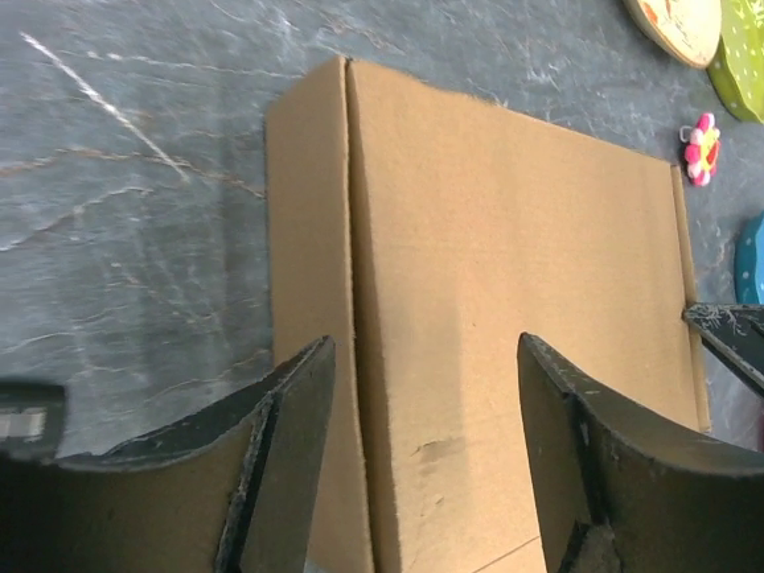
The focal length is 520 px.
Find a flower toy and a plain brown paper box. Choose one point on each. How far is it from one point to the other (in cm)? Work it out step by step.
Flower toy: at (701, 137), depth ~ 47.7 cm
Plain brown paper box: at (447, 223), depth ~ 19.3 cm
Difference across the image ~ 27.0 cm
Depth difference = 47.7 - 19.3 = 28.4 cm
Total distance = sqrt(difference across the image**2 + depth difference**2) = sqrt(27.0**2 + 28.4**2) = 39.2 cm
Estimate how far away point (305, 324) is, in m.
0.194
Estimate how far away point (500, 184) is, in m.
0.217
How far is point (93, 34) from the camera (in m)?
0.186
